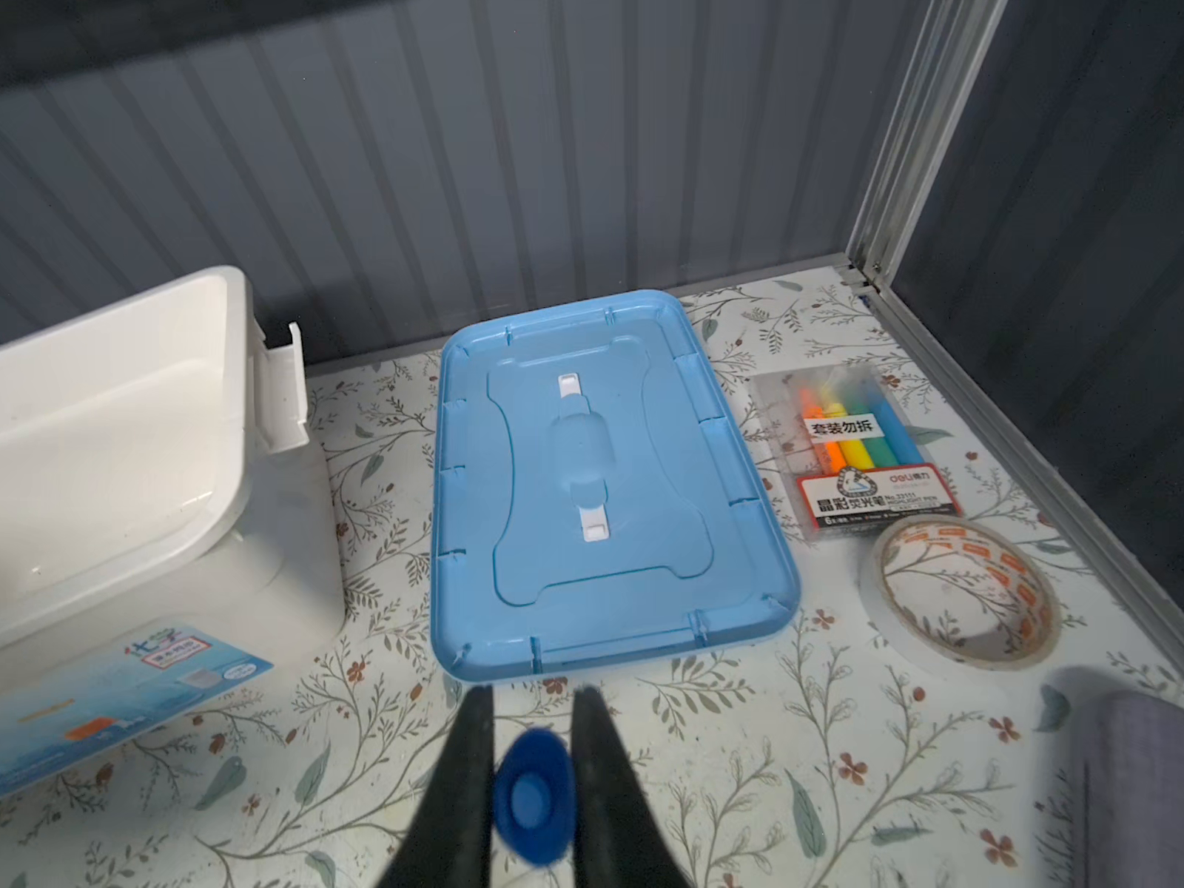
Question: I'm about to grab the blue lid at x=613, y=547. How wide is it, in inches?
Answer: 9.9 inches

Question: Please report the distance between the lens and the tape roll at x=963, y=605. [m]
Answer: 0.303 metres

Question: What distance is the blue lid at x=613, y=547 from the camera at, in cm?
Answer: 36.0 centimetres

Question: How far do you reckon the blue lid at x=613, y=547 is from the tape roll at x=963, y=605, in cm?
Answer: 21.4 centimetres

